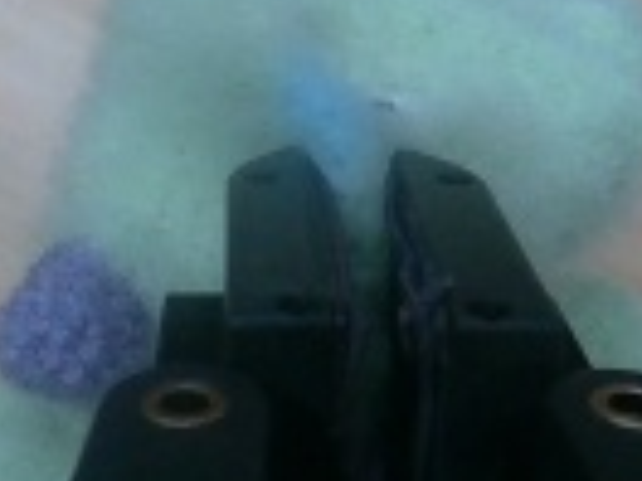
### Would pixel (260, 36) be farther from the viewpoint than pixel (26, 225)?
No.

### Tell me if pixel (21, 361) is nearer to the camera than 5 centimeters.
No.

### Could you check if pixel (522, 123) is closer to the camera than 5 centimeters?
No.

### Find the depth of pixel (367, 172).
11.4 centimeters.

